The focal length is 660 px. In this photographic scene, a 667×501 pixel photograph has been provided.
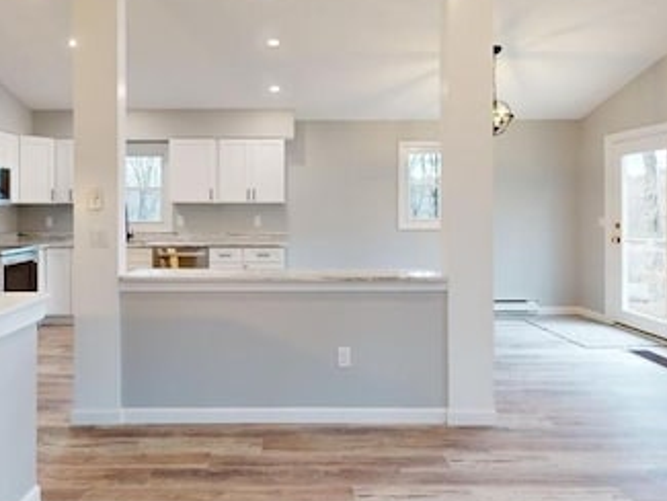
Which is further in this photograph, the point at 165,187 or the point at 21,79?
the point at 165,187

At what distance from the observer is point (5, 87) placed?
6.40 meters

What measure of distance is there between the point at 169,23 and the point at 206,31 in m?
0.32

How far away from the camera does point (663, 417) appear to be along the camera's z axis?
160 inches

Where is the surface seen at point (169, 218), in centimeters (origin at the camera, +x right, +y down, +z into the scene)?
(-190, -37, 744)

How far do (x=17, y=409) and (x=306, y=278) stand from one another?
1.73 metres

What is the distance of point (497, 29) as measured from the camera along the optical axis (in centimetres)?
545

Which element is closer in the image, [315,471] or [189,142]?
[315,471]

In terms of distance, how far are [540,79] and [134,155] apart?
4446 mm

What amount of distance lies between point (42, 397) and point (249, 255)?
313cm

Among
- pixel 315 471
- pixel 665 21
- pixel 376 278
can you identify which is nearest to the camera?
pixel 315 471

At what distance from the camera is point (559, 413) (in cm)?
408

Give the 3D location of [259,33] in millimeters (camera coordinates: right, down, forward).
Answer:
(-630, -1833, 5419)

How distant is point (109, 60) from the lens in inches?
140

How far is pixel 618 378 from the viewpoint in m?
4.91

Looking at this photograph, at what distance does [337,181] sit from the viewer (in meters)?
7.70

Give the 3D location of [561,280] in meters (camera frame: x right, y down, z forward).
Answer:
(2.62, 0.33, 7.94)

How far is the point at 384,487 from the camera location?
118 inches

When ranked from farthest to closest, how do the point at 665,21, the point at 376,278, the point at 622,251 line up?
the point at 622,251 → the point at 665,21 → the point at 376,278

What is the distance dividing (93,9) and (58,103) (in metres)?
3.81

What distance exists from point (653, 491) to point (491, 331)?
109cm

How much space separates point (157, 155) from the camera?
24.2ft

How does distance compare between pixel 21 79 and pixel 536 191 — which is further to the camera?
pixel 536 191
